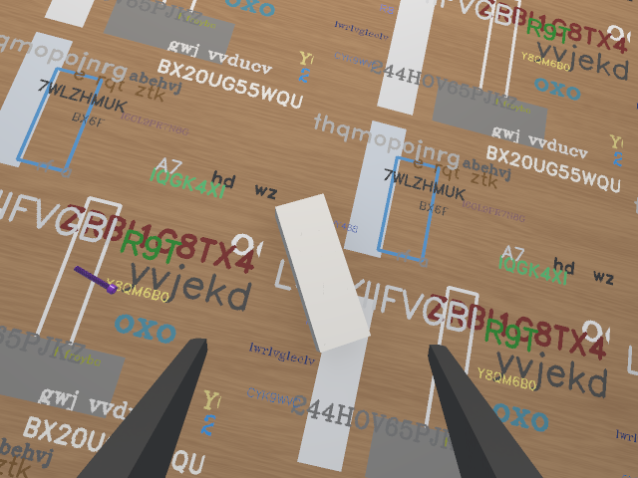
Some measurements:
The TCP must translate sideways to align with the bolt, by 10.9 cm to the left.
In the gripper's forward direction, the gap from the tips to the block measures 6.2 cm.
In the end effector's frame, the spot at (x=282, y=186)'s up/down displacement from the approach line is 2.8 cm up.
